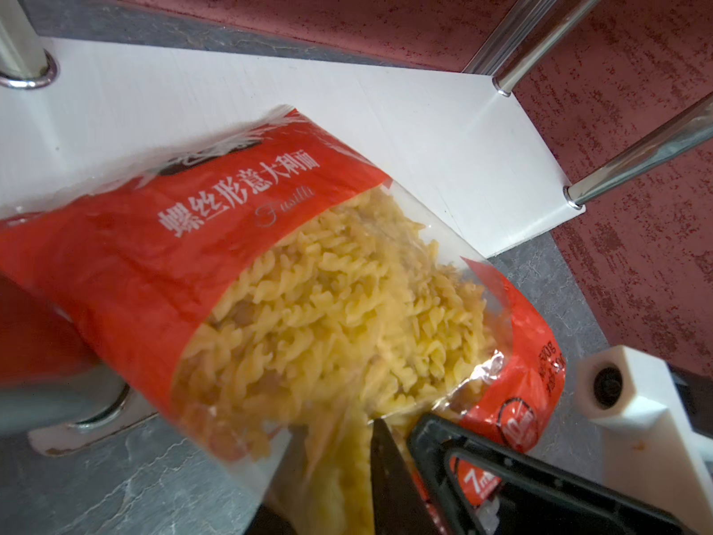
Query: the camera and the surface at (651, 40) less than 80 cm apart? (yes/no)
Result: Yes
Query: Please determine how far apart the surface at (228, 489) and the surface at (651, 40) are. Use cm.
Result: 61.5
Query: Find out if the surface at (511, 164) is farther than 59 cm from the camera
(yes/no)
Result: No
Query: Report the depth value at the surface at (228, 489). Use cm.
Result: 17.5
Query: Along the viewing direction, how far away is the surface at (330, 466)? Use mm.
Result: 78
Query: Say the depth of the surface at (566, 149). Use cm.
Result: 47.5
